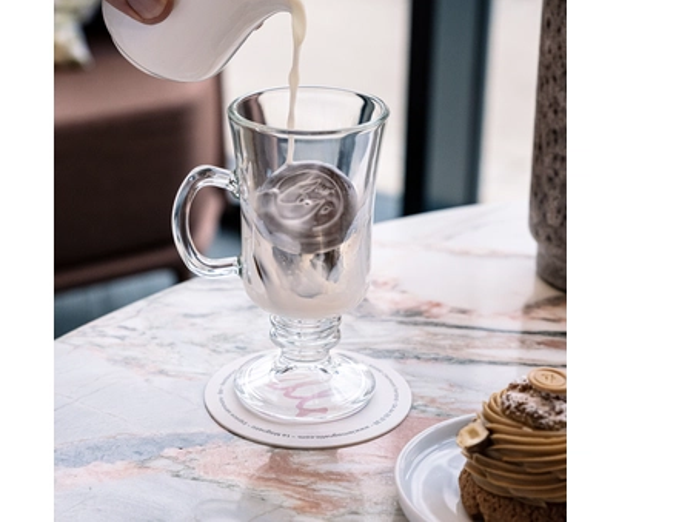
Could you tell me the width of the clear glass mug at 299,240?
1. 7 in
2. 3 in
2.
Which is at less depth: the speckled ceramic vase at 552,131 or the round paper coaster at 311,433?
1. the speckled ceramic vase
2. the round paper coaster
2.
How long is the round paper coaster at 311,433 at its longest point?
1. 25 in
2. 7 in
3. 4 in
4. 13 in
3.
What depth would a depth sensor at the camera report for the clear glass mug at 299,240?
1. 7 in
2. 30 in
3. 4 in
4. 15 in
2.
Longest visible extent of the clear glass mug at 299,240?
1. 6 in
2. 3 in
1.
